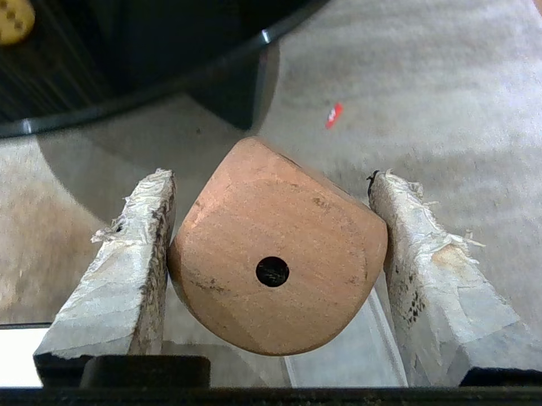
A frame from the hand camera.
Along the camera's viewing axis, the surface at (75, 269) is 690 millimeters out.
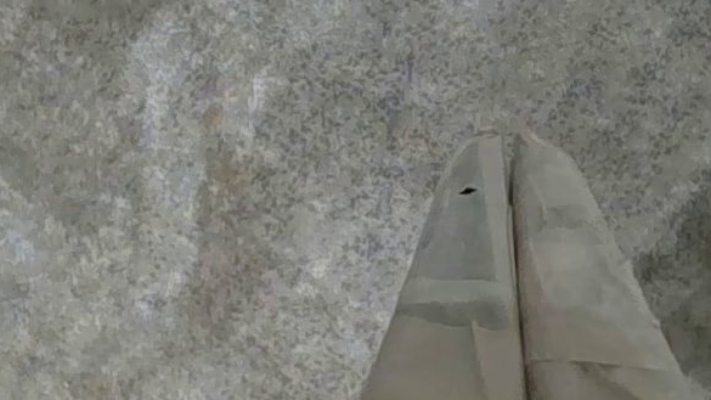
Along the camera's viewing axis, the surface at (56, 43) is 522 millimeters out.
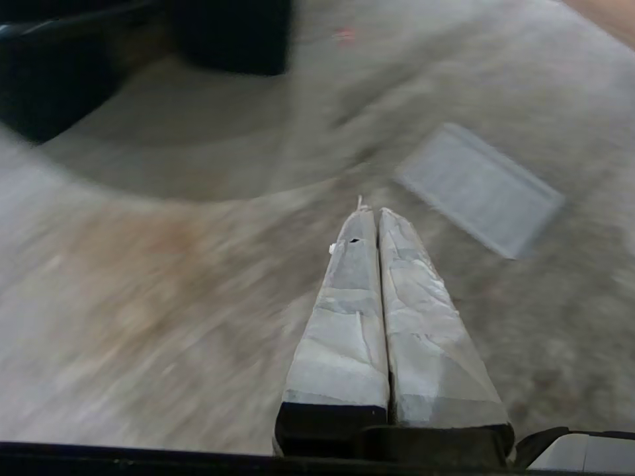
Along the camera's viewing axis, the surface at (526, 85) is 939 millimeters out.
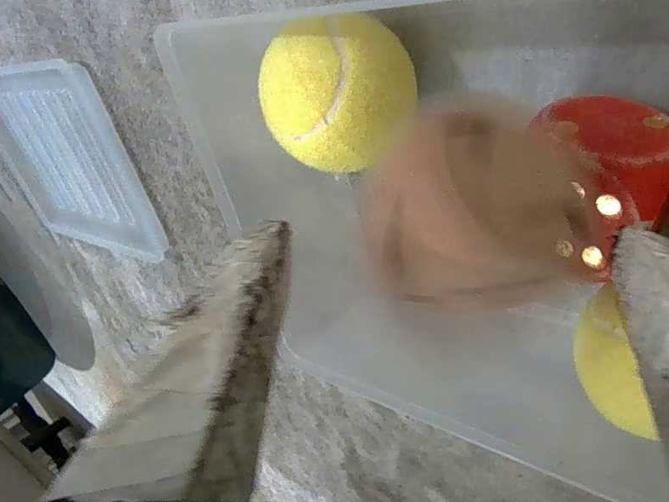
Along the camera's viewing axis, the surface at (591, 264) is 167 millimeters out.
